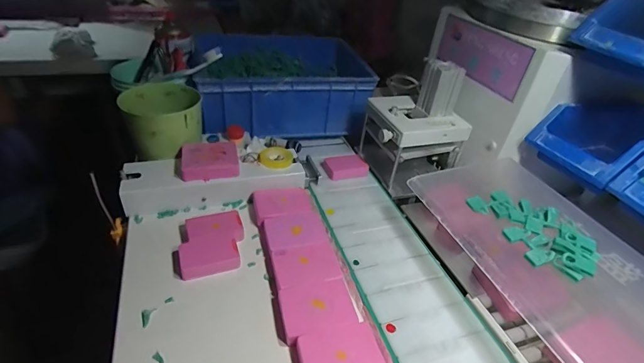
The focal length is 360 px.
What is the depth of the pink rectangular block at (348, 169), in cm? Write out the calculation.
Endpoints: (324, 170), (368, 164)
Real span ≈ 7.5 cm
Apparent span = √((368 − 324)² + (170 − 164)²) = 44 px
Depth = focal length × real span / apparent span = 360 × 7.5 / 44 = 61.4 cm
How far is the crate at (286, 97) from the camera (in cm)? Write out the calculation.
Endpoints: (192, 77), (377, 84)
Real span ≈ 39.2 cm
Apparent span = √((377 − 192)² + (84 − 77)²) = 185 px
Depth = focal length × real span / apparent span = 360 × 39.2 / 185 = 76.3 cm
